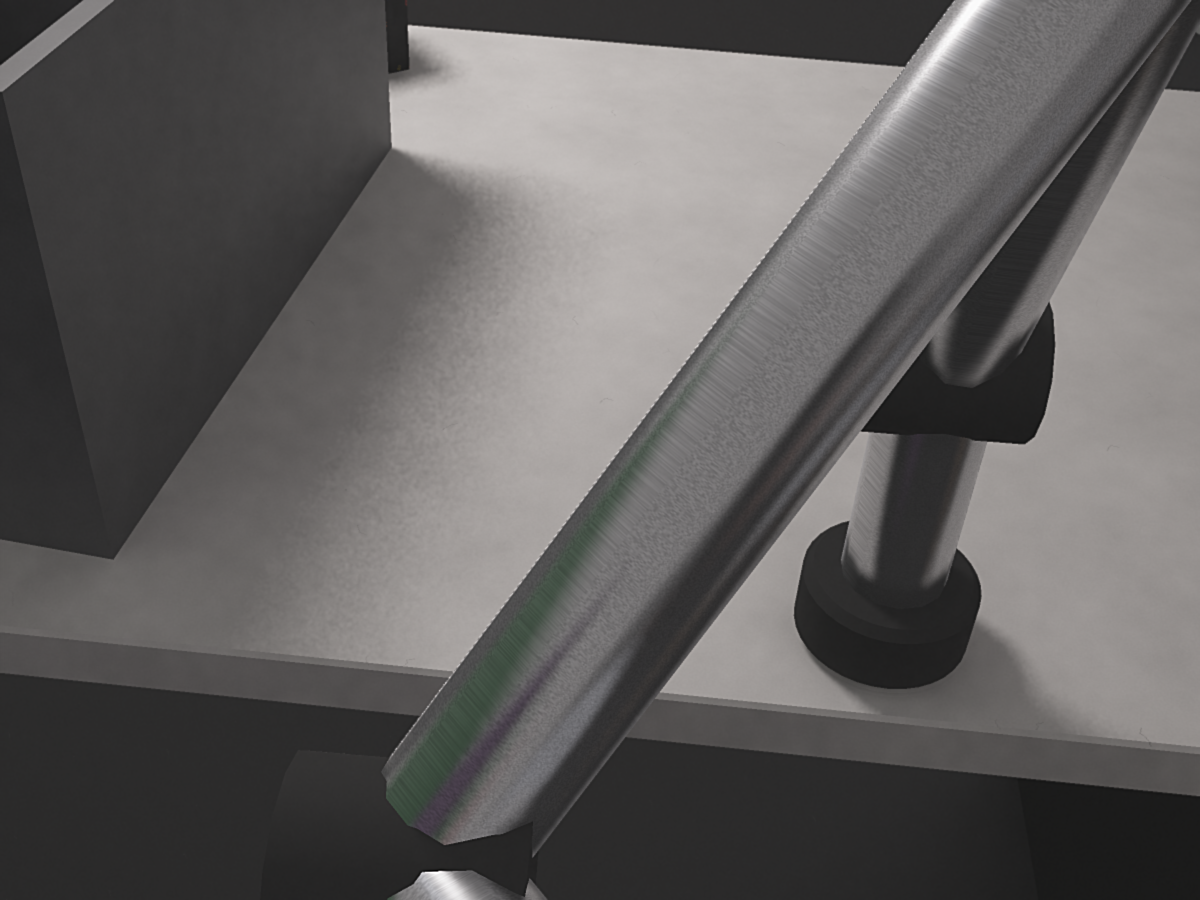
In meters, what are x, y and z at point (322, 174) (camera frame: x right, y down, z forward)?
(-0.158, -0.157, 0.797)

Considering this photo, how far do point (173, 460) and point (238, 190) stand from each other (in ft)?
0.446

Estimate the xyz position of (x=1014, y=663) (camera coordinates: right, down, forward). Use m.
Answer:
(0.176, 0.090, 0.593)

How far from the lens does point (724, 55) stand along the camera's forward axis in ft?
3.468

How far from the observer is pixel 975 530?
2.155 feet

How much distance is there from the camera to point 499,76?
1009 millimetres

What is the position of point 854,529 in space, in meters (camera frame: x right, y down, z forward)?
(0.102, 0.032, 0.561)

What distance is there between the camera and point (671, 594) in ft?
1.055

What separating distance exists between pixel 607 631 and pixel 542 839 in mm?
60

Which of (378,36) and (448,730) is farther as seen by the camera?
(378,36)

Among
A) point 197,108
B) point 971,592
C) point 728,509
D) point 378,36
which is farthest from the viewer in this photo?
point 378,36

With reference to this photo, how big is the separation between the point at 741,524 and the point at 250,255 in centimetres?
45.9

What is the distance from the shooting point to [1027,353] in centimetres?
48.6

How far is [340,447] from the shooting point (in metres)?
0.681

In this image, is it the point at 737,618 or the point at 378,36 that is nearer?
the point at 737,618

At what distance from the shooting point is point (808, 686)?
0.578 meters

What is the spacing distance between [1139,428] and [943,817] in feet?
2.741

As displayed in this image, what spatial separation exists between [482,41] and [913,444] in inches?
25.72

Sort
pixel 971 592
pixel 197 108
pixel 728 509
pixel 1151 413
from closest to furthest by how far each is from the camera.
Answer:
pixel 728 509
pixel 971 592
pixel 197 108
pixel 1151 413

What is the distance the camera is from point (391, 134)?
933 millimetres

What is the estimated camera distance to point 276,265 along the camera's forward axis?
0.750m

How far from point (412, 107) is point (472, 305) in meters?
0.247
